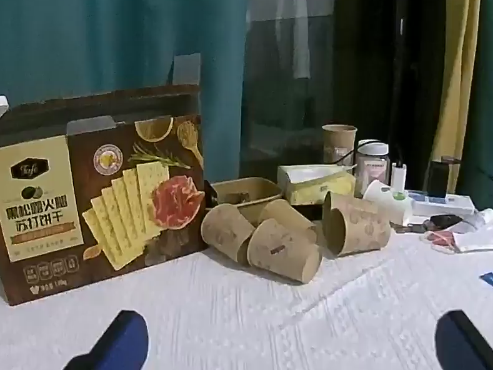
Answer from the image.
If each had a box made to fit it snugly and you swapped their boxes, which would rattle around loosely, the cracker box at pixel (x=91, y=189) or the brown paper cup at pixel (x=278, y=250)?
The brown paper cup
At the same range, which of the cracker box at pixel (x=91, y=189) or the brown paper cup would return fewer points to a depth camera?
The brown paper cup
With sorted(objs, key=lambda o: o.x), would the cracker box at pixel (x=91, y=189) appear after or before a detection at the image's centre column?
Before
